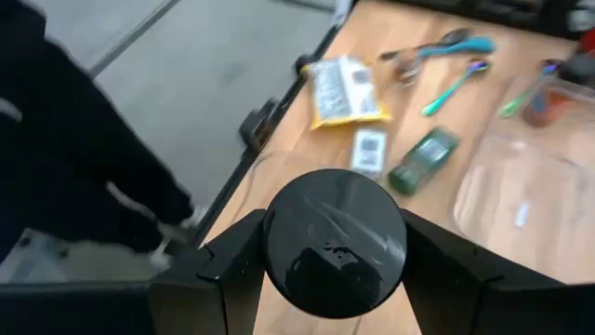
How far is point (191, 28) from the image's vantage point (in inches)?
79.29

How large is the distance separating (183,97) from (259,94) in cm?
44.5

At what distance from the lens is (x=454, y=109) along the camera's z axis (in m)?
0.490

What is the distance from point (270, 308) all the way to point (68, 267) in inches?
51.15

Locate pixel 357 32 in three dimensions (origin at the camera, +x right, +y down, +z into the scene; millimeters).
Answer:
(118, -276, 600)

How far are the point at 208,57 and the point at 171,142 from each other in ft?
2.113

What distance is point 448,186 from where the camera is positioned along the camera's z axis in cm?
42.6

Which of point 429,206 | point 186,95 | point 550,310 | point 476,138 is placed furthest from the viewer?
point 186,95

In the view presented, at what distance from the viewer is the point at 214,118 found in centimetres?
161.0

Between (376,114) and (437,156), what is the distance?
11.5cm

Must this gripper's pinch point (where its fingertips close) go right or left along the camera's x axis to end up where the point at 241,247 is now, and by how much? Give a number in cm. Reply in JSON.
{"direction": "left", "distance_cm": 2.5}

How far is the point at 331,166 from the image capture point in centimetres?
45.7

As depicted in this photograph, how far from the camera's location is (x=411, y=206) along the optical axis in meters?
0.417

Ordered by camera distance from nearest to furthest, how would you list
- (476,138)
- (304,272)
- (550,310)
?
(550,310) → (304,272) → (476,138)

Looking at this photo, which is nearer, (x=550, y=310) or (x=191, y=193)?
(x=550, y=310)

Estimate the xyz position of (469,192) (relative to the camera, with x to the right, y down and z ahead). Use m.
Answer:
(0.240, 0.032, 0.419)

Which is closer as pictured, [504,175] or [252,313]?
[252,313]

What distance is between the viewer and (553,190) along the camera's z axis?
41.0 centimetres

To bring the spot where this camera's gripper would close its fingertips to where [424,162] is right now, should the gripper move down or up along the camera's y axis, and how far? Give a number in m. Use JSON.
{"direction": "up", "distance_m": 0.028}

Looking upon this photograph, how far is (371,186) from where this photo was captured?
0.292 ft

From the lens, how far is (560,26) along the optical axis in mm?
533

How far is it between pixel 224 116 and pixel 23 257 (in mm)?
1027

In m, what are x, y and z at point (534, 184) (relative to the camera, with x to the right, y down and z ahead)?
(0.330, 0.022, 0.416)

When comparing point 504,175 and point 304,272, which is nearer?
point 304,272

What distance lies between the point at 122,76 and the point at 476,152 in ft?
6.650

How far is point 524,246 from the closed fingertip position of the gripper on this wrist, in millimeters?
394

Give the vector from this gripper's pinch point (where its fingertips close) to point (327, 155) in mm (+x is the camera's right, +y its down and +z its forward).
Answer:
(34, -39, 359)
